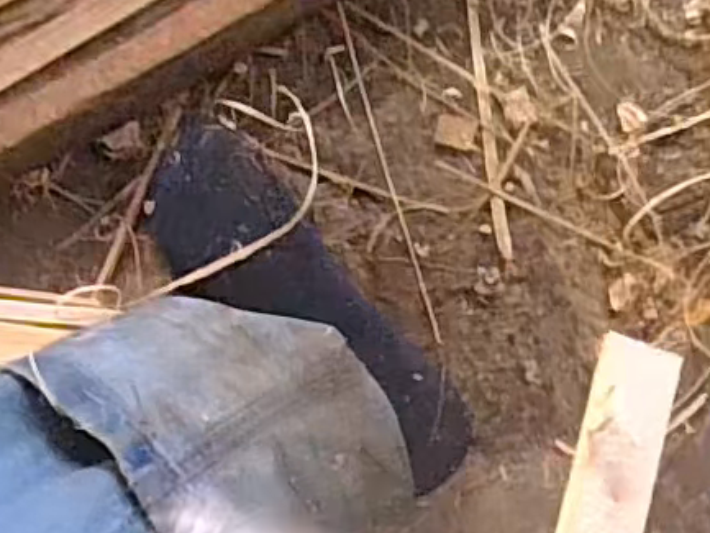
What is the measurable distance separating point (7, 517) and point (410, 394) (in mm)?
195

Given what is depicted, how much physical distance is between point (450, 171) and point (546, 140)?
54 millimetres

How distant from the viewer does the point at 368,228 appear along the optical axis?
52.0cm

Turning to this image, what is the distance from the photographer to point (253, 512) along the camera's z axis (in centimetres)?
37.3

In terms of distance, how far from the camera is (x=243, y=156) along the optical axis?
19.67 inches

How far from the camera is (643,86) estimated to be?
0.50 m

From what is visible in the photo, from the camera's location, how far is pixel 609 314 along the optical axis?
0.51 metres

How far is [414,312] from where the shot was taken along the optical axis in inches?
20.28

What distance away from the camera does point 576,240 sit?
509 mm

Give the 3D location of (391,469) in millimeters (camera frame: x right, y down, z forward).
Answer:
(17, 93, 438)

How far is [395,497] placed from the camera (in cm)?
44.2

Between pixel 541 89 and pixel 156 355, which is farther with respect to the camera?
pixel 541 89

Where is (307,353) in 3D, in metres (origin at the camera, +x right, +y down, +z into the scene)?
(-0.020, 0.038, 0.417)

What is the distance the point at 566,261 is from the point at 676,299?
61mm

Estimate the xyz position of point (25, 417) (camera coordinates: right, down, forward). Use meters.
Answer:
(-0.127, 0.058, 0.374)

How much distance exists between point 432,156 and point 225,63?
0.419ft

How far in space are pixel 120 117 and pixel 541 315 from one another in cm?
26.3

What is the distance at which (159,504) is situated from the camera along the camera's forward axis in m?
0.35

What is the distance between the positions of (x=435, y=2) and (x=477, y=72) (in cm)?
4.6
